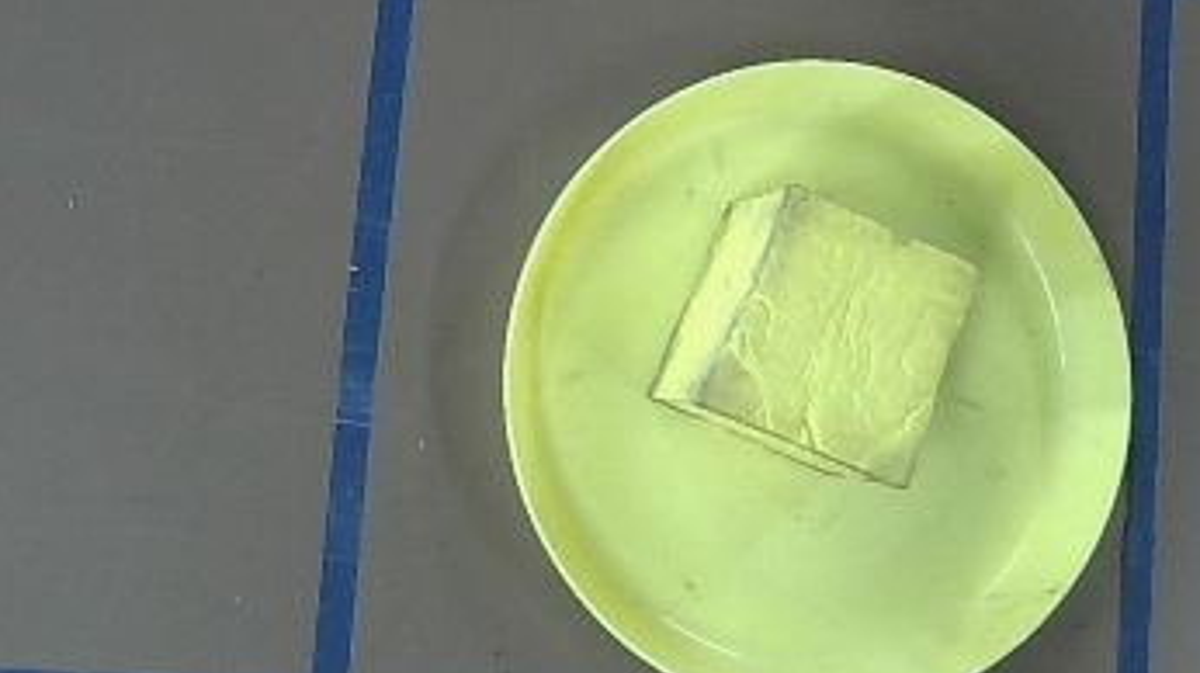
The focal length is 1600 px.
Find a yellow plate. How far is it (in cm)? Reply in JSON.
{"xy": [785, 588], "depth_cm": 45.7}
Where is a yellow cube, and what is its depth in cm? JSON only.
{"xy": [823, 320], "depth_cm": 40.8}
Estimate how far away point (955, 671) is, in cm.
45.2
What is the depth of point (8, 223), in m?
0.436
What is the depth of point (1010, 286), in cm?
47.6
